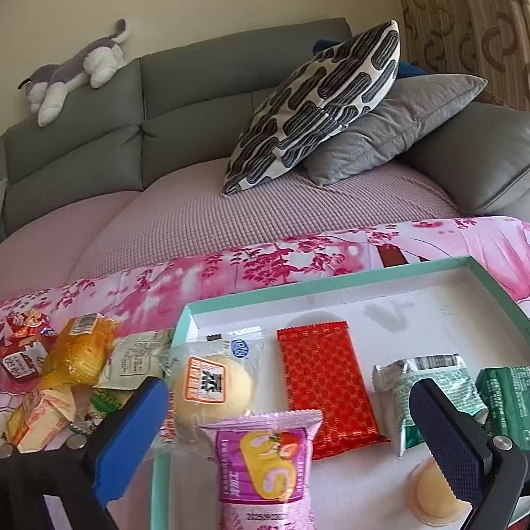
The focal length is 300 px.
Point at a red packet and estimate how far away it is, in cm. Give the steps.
Location: (322, 371)
Opposite edges: (288, 401), (361, 375)
Size in pixels = sqrt((361 - 288)^2 + (401 - 375)^2) = 77 px
True size ≈ 5.4 cm
Distance from the camera = focal length * true size / size in pixels = 300 * 5.4 / 77 = 21.0 cm
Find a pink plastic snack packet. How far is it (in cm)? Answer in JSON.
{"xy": [263, 454], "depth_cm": 12.7}
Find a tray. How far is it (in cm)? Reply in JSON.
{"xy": [443, 306], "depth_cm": 25.2}
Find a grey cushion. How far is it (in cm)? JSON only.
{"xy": [419, 104], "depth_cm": 41.2}
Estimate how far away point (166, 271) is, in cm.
35.9
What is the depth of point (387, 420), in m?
0.17
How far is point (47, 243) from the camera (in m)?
0.59
